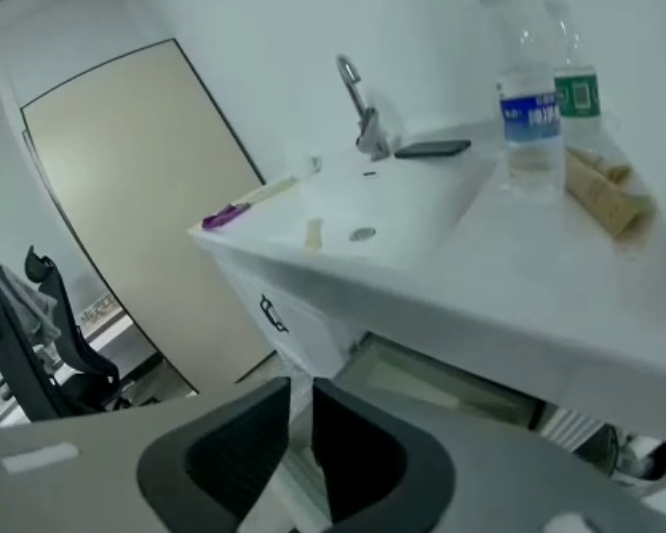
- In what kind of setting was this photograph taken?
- An indoor washing area with a sink
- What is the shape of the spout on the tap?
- Curved, like a hook
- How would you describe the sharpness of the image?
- The image is somewhat soft, and fine details such as the label text are not crisp.
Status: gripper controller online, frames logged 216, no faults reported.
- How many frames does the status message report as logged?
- 216 frames
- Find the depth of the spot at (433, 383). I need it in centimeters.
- 33.3 centimetres
